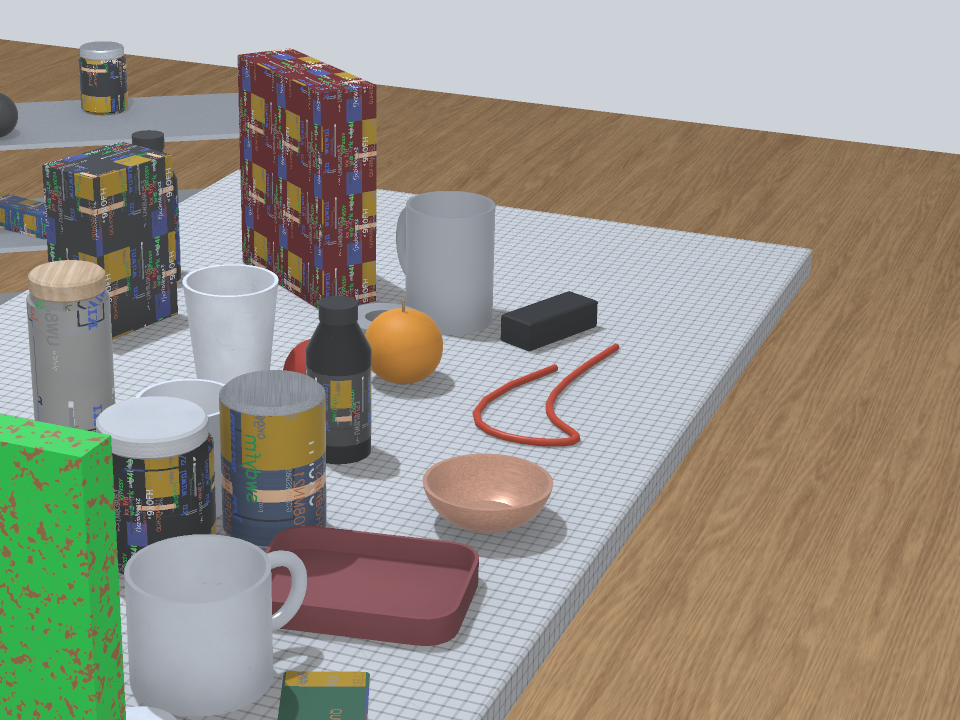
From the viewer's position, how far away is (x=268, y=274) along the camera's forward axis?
160.9cm

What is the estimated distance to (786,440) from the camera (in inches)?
152.89

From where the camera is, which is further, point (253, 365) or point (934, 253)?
point (934, 253)

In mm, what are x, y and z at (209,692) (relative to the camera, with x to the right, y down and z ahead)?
(-163, 200, 1193)

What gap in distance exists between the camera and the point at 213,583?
1.260 m

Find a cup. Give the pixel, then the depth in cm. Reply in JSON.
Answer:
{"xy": [231, 319], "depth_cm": 156.3}

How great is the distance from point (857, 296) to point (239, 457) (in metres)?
3.444

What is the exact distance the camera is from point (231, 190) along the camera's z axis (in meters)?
2.167

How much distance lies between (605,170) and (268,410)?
4252mm

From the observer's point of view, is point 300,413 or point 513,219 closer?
point 300,413

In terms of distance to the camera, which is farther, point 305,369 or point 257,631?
point 305,369

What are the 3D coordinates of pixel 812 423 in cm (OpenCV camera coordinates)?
(66.3, 12.7, 396.2)

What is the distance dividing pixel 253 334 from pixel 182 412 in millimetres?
230

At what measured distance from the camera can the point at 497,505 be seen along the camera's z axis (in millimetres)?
1462

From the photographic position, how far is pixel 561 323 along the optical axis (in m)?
1.772

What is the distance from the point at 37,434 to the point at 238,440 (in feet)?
2.183

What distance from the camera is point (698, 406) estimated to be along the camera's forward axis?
1.650 m

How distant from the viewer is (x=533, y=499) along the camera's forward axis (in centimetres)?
145.3
